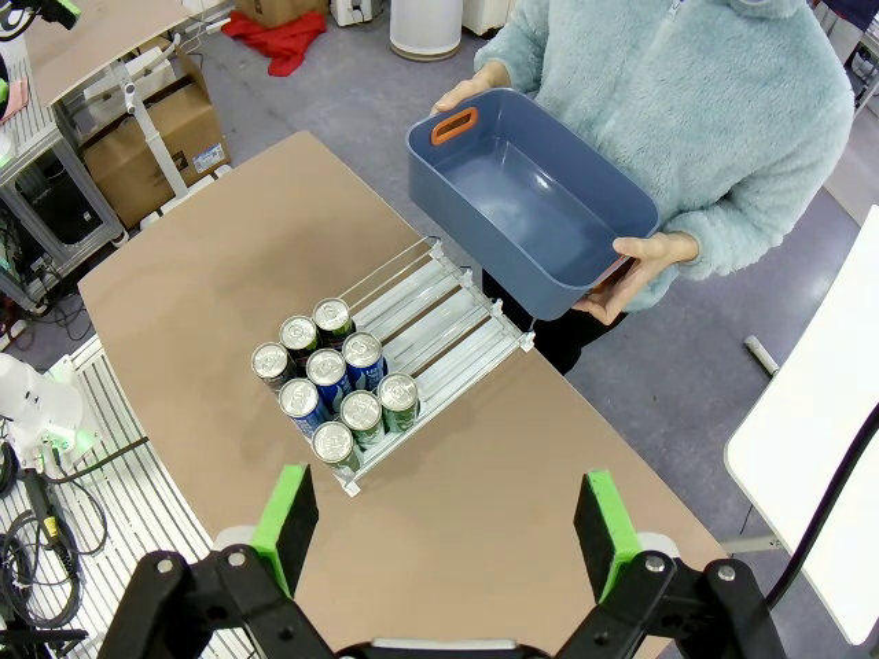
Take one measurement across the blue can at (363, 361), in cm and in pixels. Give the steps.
Physical span ≈ 4.8 cm
Opposite edges: (346, 366), (382, 357)
Span in pixels = √((382 - 346)² + (366 - 357)²) = 37 px
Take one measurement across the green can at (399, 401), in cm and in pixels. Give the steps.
Physical span ≈ 4.5 cm
Opposite edges: (382, 405), (417, 398)
Span in pixels = √((417 - 382)² + (405 - 398)²) = 36 px
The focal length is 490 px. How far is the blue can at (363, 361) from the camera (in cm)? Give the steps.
Depth = focal length × physical span / span in pixels = 490 × 4.8 / 37 = 63.6 cm
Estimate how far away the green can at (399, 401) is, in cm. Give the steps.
Depth = focal length × physical span / span in pixels = 490 × 4.5 / 36 = 61.2 cm
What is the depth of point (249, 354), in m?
0.78
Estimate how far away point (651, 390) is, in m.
1.77
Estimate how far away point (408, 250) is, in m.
0.87
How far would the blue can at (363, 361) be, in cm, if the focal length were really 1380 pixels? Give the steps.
Depth = focal length × physical span / span in pixels = 1380 × 4.8 / 37 = 179.0 cm
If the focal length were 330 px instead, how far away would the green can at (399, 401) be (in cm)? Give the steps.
Depth = focal length × physical span / span in pixels = 330 × 4.5 / 36 = 41.2 cm
